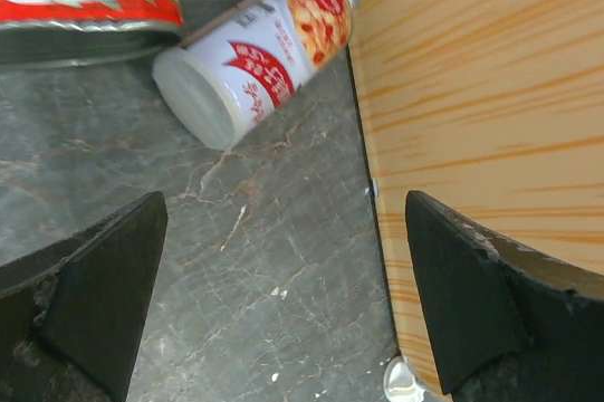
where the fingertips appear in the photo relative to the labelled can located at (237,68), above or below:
Below.
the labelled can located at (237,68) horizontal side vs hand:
Left.
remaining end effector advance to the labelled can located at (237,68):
3.9 in.
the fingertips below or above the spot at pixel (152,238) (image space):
Above.
